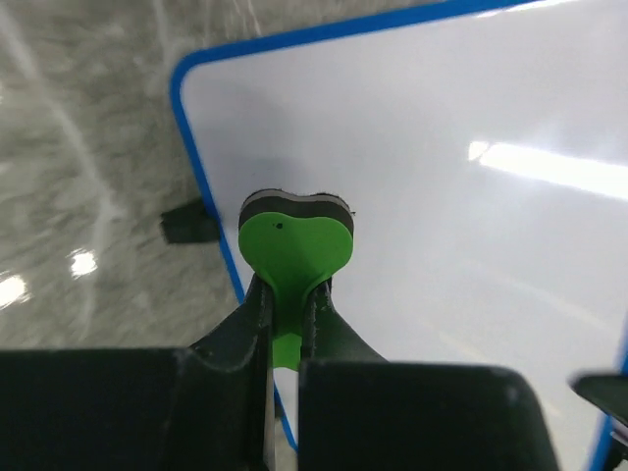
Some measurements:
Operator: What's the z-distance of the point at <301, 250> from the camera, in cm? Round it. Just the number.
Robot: 12
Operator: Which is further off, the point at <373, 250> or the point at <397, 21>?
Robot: point at <373, 250>
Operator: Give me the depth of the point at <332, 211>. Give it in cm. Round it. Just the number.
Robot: 12
